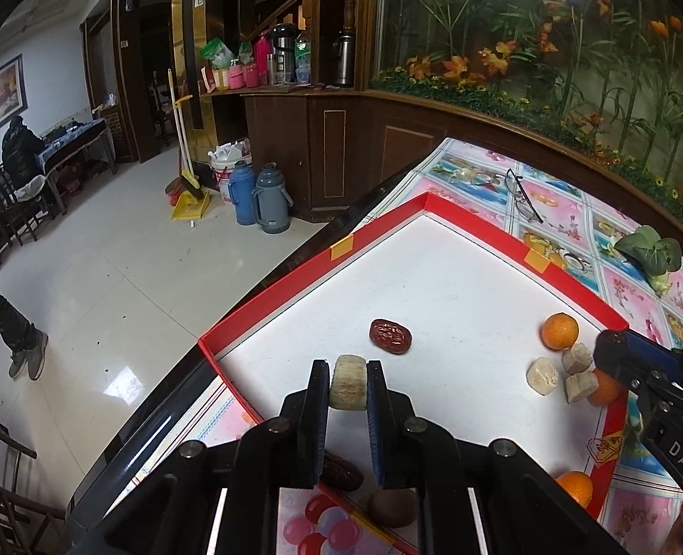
- Which of the spot at pixel (378,208) and the spot at pixel (293,451) is at the front, depth-wise? Answer in a sentence.
- Measured from the camera, the closer of the spot at pixel (378,208) and the spot at pixel (293,451) is the spot at pixel (293,451).
- What's the distance to the spot at pixel (489,350) from the camera position? Answer in a sentence.
- The distance between the lens and the spot at pixel (489,350) is 182 millimeters.
- how far away is the spot at pixel (121,392) from the camera in this shot
Answer in a sentence.
- In camera coordinates, the spot at pixel (121,392) has a depth of 855 millimeters.
- what depth is the spot at pixel (282,244) at
Answer in a sentence.
- Along the camera's viewing axis, the spot at pixel (282,244) is 1473 millimeters out.
- Tell me whether the spot at pixel (387,45) is closer to the camera than the spot at pixel (163,96). Write 1 for yes and 0 for no.
- 1
- Straight-line distance, the spot at pixel (282,244) to the spot at pixel (293,451)? Answer in a sentence.
- In the real scene, the spot at pixel (282,244) and the spot at pixel (293,451) are separated by 1452 millimeters, point to point.
- In the actual world, the spot at pixel (163,96) is how far from the spot at pixel (378,208)? Answer in a sentence.
- The straight-line distance between the spot at pixel (163,96) and the spot at pixel (378,208) is 3821 millimeters.
